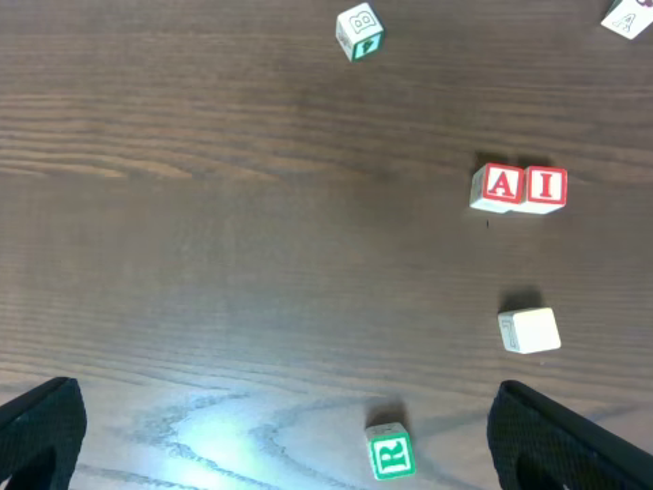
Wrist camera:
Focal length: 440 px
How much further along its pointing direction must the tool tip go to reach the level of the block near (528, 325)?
19.8 centimeters
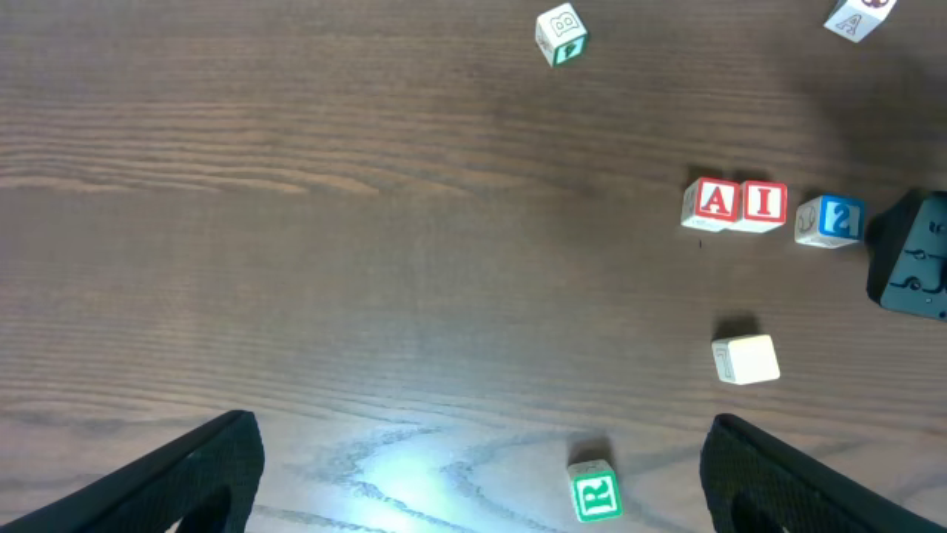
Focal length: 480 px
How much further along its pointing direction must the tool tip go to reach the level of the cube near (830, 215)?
24.7 centimeters
